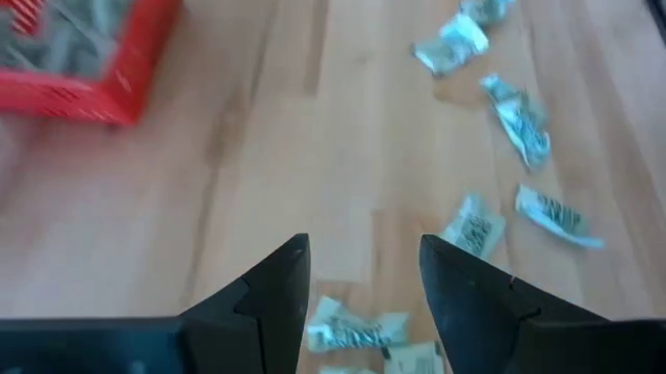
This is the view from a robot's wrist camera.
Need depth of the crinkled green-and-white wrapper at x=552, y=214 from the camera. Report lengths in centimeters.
I'd say 21.5 cm.

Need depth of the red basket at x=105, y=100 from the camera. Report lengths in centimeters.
I'd say 17.7 cm.

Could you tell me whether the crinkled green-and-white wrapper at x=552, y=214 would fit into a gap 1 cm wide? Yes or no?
No

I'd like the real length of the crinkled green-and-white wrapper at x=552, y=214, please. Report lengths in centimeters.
My estimate is 6.6 cm.

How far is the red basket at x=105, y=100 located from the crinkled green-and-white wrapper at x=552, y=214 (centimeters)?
27.1 cm or so.

